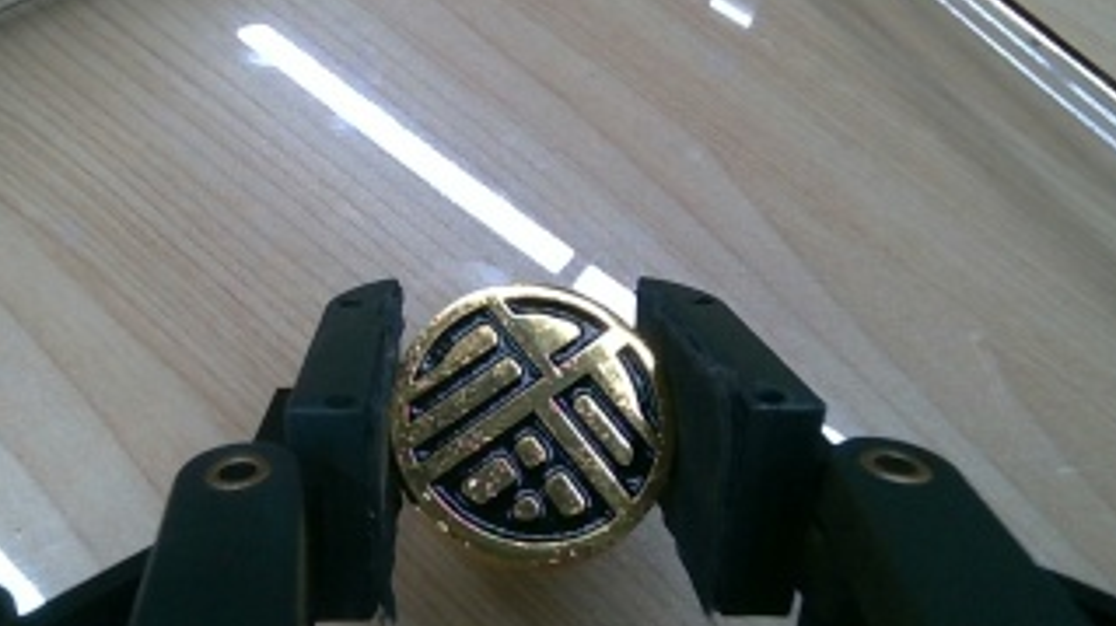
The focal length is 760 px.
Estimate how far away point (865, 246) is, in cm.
14.0
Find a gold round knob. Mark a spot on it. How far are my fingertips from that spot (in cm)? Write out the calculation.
Where the fingertips would meet: pixel (513, 331), depth ≈ 11.2 cm
Gold round knob: pixel (530, 424), depth ≈ 8.4 cm
Forward = object depth - fingertip depth = 8.4 - 11.2 = -2.8 cm
Right of the fingertips ≈ 0.0 cm
Down from the fingertips ≈ 0.9 cm
Distance = sqrt(forward^2 + right^2 + down^2) = sqrt((-2.8)^2 + 0.0^2 + 0.9^2) = 2.9 cm
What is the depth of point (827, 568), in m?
0.068
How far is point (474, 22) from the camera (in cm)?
15.4
